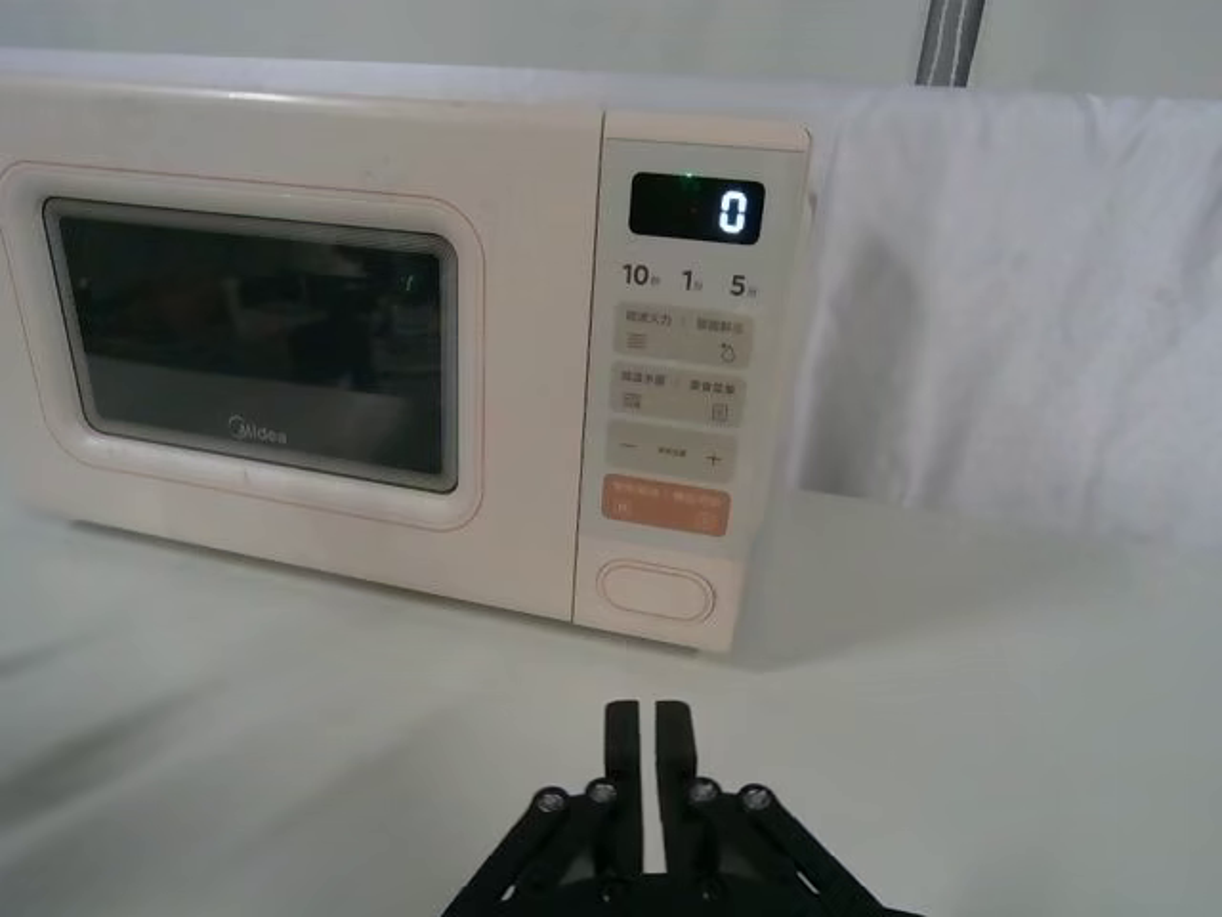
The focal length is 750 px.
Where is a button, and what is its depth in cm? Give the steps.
Position in the image: (655, 591)
Endpoints: (599, 580), (713, 601)
Span in pixels = sqrt((713 - 599)**2 + (601 - 580)**2) = 116 px
True span ~ 5.7 cm
Depth = focal length * true span / span in pixels = 750 * 5.7 / 116 = 36.9 cm
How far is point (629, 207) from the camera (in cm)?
30.4
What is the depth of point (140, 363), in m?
0.394
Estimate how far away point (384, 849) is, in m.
0.274
